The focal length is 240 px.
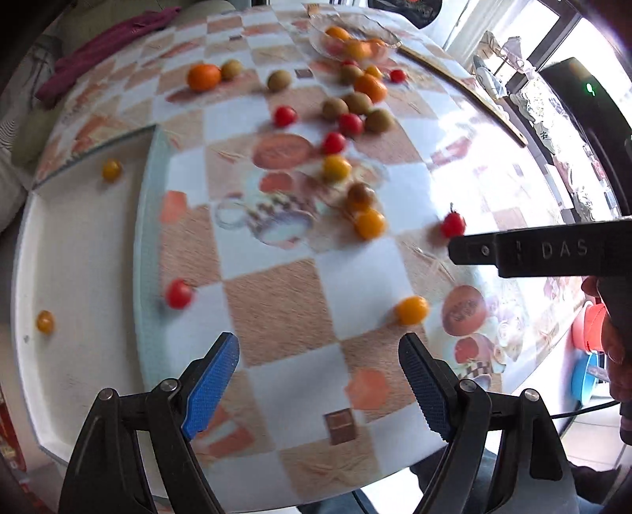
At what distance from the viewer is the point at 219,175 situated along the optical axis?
176 millimetres

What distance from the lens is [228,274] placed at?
0.527 feet

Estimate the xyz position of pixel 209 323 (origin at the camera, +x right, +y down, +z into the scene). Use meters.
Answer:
(-0.074, 0.036, 0.151)

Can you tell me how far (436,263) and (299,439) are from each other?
6.64 inches

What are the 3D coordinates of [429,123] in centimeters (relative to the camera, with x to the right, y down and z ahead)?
(12.7, -16.8, 22.2)

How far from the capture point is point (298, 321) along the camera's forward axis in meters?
0.16

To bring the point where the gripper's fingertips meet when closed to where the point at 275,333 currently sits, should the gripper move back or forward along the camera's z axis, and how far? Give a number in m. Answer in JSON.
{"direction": "forward", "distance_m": 0.025}

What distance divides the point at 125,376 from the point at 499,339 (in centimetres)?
31.1

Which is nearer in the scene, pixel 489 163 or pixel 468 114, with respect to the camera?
pixel 489 163

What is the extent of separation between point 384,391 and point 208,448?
134 mm

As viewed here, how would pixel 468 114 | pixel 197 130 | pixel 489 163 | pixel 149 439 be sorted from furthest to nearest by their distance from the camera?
pixel 468 114, pixel 489 163, pixel 197 130, pixel 149 439

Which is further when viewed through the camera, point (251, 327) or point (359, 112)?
point (359, 112)

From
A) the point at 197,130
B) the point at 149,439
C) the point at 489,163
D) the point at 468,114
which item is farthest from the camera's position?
the point at 468,114

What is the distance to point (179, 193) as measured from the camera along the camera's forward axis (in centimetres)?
16.9

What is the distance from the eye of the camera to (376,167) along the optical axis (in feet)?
0.64

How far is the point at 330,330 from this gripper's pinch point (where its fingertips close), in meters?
0.03

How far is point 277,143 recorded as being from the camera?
0.19m

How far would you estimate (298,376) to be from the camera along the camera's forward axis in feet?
0.49

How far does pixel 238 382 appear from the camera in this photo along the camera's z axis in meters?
0.14

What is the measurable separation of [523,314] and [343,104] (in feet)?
0.88

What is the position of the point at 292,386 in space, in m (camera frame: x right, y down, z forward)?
(-0.017, 0.077, 0.148)

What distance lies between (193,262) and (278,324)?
7.6 centimetres

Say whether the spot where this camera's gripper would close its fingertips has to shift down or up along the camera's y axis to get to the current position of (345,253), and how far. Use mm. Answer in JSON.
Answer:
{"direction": "up", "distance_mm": 46}

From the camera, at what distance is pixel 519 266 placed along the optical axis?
0.269 feet

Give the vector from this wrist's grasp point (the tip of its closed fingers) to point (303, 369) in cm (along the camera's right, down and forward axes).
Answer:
(-0.9, 3.1, 2.1)

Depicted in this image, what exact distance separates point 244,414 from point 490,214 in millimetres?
285
